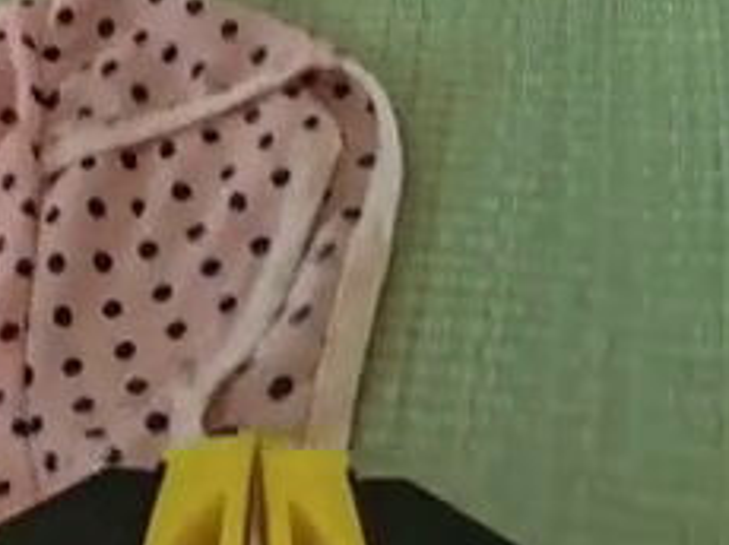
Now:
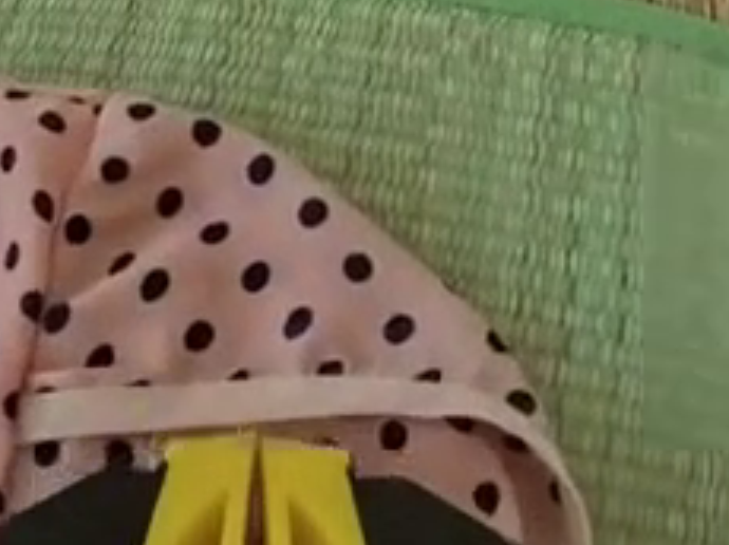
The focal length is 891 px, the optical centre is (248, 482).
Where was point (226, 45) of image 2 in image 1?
out of view
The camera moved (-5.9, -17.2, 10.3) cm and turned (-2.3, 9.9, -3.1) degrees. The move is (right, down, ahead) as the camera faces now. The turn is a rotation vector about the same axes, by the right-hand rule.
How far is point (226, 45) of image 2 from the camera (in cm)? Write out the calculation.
Match in image 1: out of view, so can't triangulate
Estimated depth: about 25.8 cm
